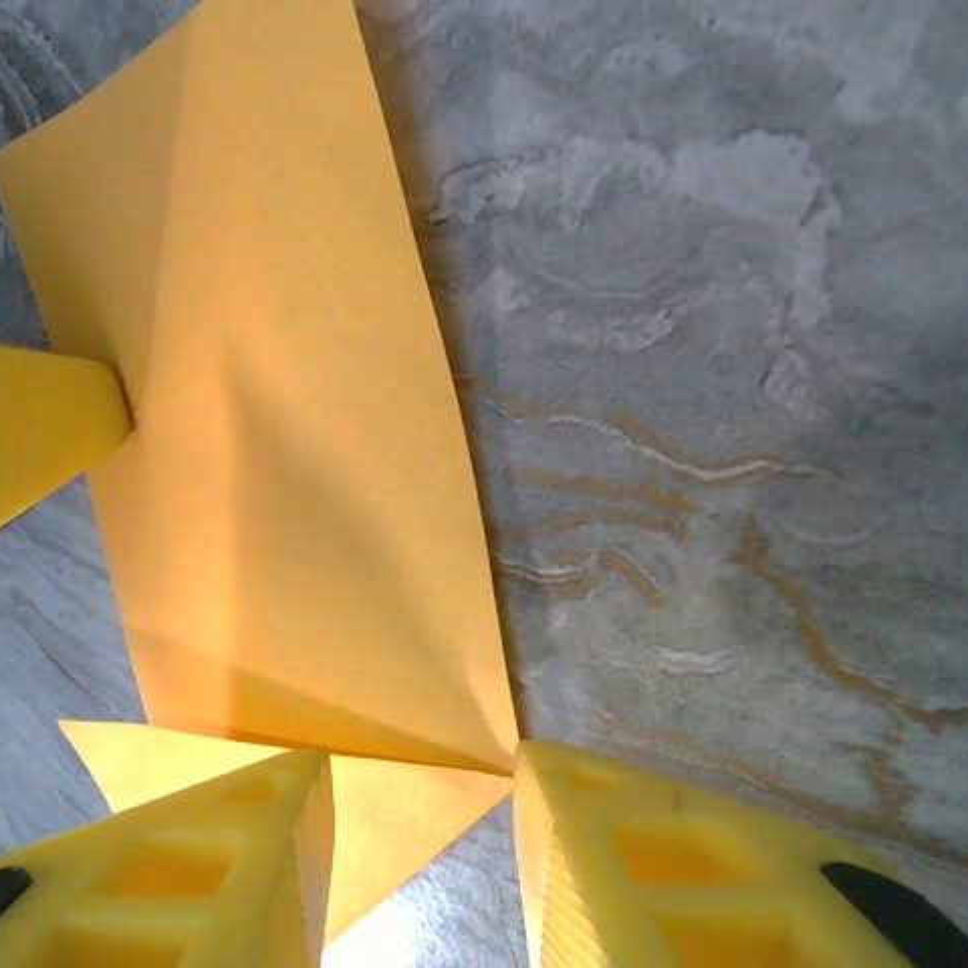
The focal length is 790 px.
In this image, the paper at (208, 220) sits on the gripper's left.
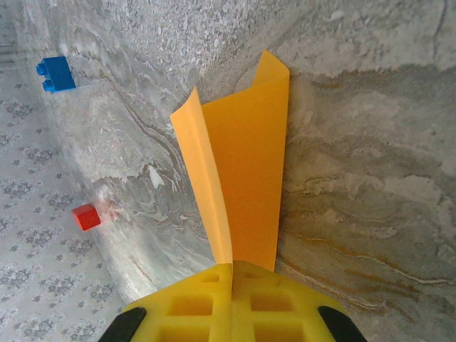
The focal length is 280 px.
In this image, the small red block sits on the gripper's left.
